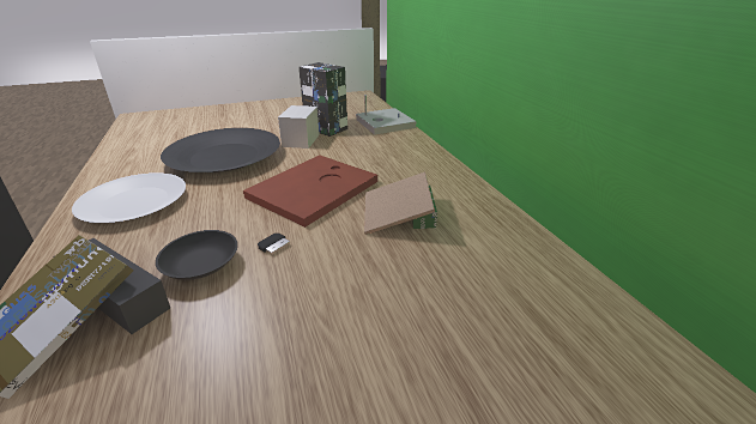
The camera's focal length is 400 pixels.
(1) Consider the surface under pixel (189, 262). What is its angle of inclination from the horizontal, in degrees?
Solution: 0
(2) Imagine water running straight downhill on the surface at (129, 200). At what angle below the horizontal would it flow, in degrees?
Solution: 0
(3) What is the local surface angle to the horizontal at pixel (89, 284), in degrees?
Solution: 23
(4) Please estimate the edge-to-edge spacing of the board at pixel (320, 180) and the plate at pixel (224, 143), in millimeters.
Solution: 55
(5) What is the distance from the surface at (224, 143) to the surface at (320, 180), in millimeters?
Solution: 281
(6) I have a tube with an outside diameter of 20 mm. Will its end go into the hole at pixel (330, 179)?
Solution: Yes.
